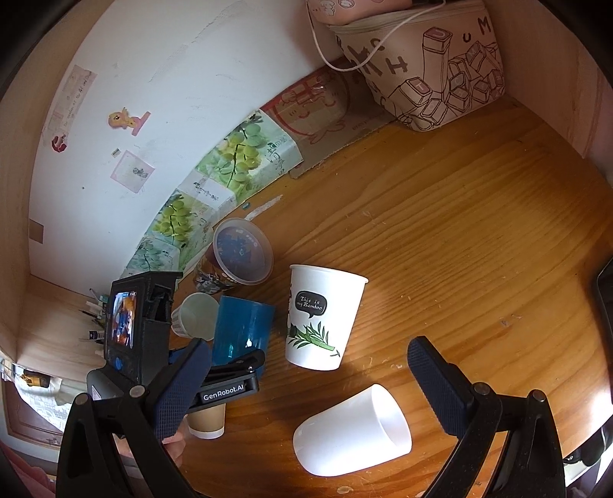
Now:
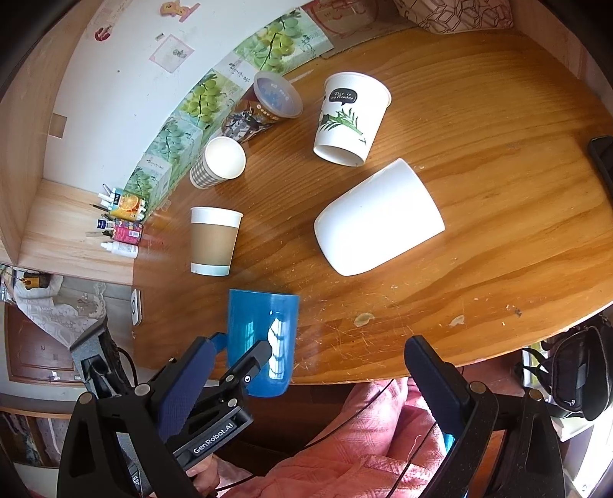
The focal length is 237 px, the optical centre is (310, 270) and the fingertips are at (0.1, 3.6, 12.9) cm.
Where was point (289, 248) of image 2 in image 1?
[275, 427]
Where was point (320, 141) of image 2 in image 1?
[291, 358]
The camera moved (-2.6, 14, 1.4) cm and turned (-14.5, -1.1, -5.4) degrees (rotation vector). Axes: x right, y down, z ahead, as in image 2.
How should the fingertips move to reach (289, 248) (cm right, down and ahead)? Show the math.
Match in image 1: (275, 427)
Lens distortion: too large to triangulate
Depth by eye ~ 25.9 cm
Right of the camera = (x - centre x) * depth / focal length = (289 - 310) * 25.9 / 237 = -2.3 cm
Down from the camera = (y - centre y) * depth / focal length = (248 - 270) * 25.9 / 237 = -2.4 cm
Offset = (right, down, depth) - fingertips = (-2.3, -2.4, 25.9) - (0.1, 3.6, 12.9) = (-2.4, -6.0, 13.0) cm
Between the fingers? no
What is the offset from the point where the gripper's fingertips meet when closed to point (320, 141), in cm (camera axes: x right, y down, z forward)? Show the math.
Match in image 1: (291, 358)
Lens distortion: too large to triangulate
Depth by eye ~ 19.3 cm
Right of the camera ~ 1.0 cm
Down from the camera ~ -11.7 cm
Offset = (right, down, depth) - fingertips = (1.0, -11.7, 19.3) - (0.1, 3.6, 12.9) = (0.9, -15.3, 6.4) cm
Between the fingers? no
